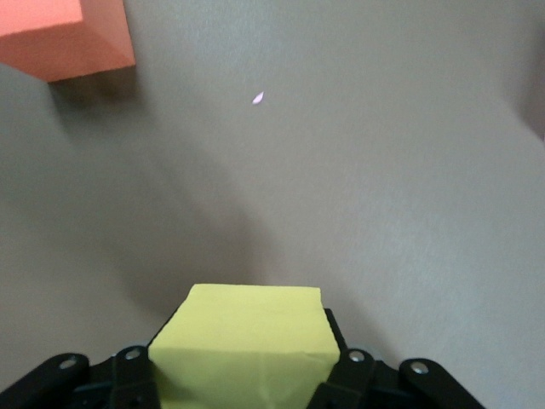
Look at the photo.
**Question:** Please estimate how far the point at (153,161) lies from the point at (205,338).
Options: 10.4 inches | 5.3 inches
**Answer:** 5.3 inches

**Question:** Is the gap between the camera and the point at (153,161) smaller than 20 inches?
Options: Yes | No
**Answer:** Yes

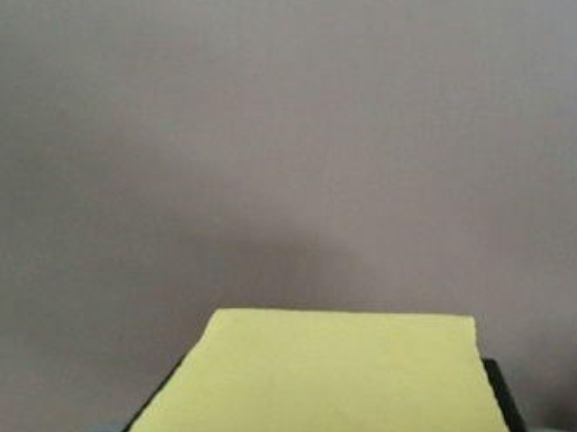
**Question:** Please estimate how far the point at (410,222) lies from the point at (372,190).
**Answer:** 0.7 inches

**Question:** Is the gap between the camera and the point at (516,4) smaller than 6 inches?
Options: No | Yes
**Answer:** No

